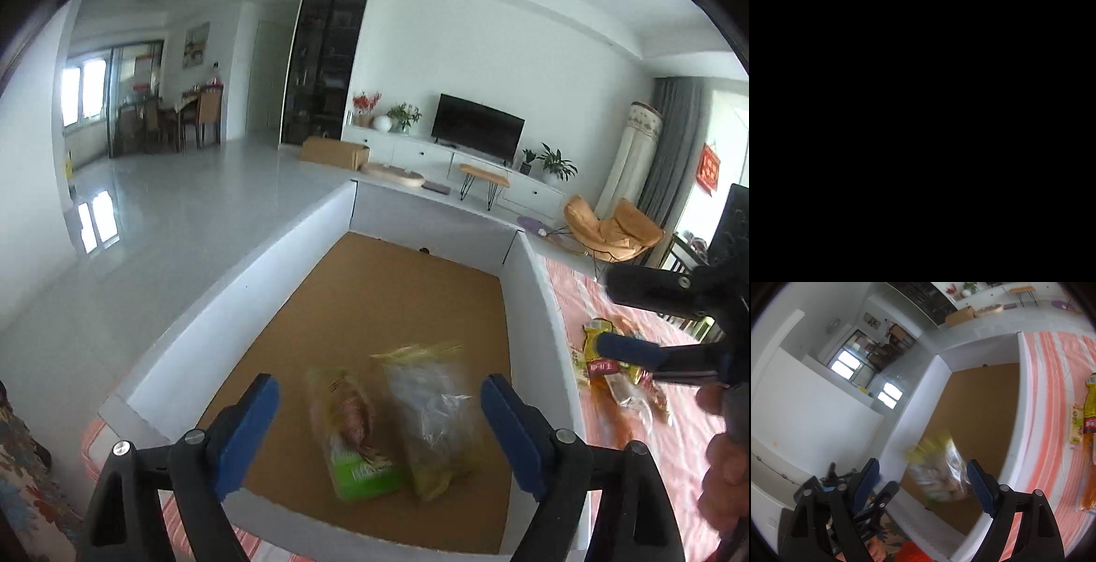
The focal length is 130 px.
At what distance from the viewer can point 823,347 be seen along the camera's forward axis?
10.088 ft

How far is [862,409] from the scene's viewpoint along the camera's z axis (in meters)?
2.008

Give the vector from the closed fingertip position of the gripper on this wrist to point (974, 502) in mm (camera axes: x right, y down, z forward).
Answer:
(92, 101, 62)

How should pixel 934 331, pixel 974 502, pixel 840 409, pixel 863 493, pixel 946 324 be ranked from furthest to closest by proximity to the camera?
pixel 934 331, pixel 946 324, pixel 840 409, pixel 974 502, pixel 863 493

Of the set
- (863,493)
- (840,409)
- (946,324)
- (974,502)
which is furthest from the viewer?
(946,324)

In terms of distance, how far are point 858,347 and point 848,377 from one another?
1.155m

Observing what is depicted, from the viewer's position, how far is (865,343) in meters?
3.885

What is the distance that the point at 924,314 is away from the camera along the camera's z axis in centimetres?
266.2

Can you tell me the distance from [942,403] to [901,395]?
2030 mm

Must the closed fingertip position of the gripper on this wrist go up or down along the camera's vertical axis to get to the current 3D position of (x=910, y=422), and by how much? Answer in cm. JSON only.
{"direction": "up", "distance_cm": 4.0}

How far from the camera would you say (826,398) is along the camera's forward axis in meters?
1.598

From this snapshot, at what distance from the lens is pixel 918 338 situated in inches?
135.25

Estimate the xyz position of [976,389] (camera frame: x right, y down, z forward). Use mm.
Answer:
(141, -90, 319)

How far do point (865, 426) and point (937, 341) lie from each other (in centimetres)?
216.4

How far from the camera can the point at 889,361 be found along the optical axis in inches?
157.53

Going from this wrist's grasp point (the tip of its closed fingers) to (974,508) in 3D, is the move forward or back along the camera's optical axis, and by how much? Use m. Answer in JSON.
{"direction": "forward", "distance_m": 0.057}

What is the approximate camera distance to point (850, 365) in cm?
384.0

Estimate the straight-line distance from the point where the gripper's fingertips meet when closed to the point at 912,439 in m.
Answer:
0.249

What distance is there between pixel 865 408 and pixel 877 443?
2.028 feet

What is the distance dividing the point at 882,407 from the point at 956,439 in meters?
2.658

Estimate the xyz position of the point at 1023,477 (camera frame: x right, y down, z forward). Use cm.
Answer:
(16.7, 8.8, 16.0)

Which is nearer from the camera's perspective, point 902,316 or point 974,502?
point 974,502

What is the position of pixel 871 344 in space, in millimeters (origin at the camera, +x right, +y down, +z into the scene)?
(-1855, -2932, 3986)

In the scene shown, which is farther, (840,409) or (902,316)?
(902,316)

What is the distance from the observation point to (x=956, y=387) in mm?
380

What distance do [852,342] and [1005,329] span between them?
4726 mm

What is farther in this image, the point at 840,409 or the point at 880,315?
the point at 880,315
